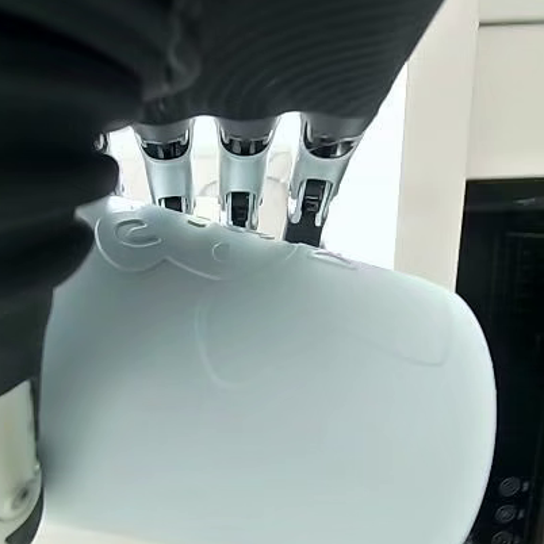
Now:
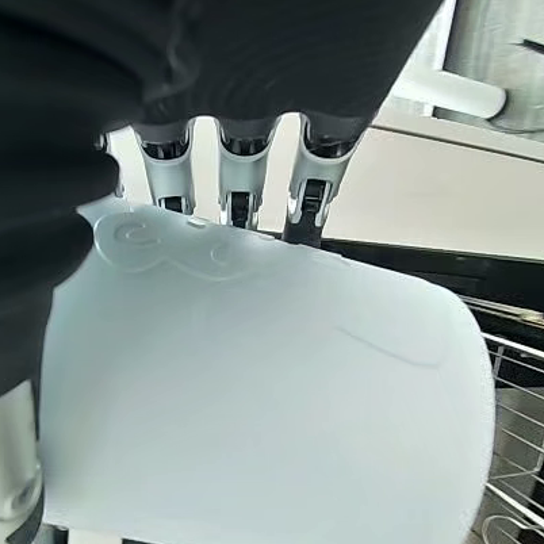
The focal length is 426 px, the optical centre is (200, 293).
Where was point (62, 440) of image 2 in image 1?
moved
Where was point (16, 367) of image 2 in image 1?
on the gripper
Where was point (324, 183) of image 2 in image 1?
on the gripper
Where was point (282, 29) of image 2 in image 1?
on the gripper
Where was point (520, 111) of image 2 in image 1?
out of view
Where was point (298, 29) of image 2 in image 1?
on the gripper
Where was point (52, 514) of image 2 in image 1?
on the gripper
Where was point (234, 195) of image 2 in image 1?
on the gripper
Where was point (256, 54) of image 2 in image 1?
on the gripper
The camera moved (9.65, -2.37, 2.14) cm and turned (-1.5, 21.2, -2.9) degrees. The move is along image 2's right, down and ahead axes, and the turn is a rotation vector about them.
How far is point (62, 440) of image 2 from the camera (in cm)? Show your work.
Same point in image 1: it moved, so can't triangulate
Estimated depth ~ 8.9 cm
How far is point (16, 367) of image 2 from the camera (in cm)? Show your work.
Same point in image 1: it moves with the camera, so can't triangulate
Estimated depth ~ 6.5 cm
